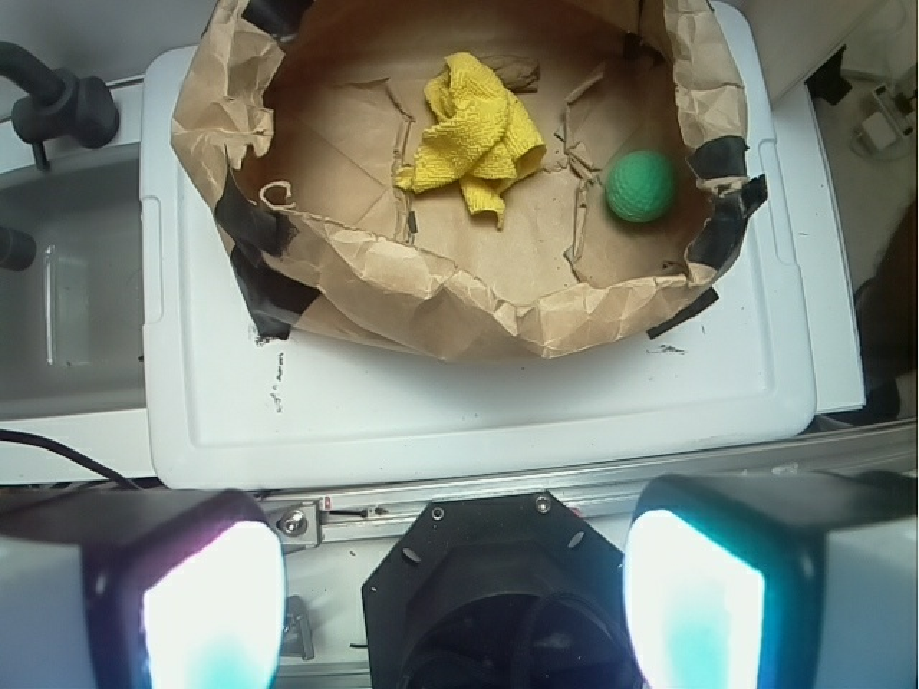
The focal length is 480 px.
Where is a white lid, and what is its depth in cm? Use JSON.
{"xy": [431, 416], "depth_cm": 28.5}
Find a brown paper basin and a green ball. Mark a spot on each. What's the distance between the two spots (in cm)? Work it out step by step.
Brown paper basin: at (431, 300), depth ≈ 18.0 cm
Green ball: at (639, 188), depth ≈ 26.3 cm
Gap across the image ≈ 13.7 cm
Depth gap = 26.3 - 18.0 = 8.3 cm
Distance = √(gap across the image² + depth gap²) = √(13.7² + 8.3²) = 16.0 cm
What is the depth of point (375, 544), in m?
0.284
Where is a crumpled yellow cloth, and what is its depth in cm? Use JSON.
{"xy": [471, 132], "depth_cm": 24.8}
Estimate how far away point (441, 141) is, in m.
0.259
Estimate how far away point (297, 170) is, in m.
0.297
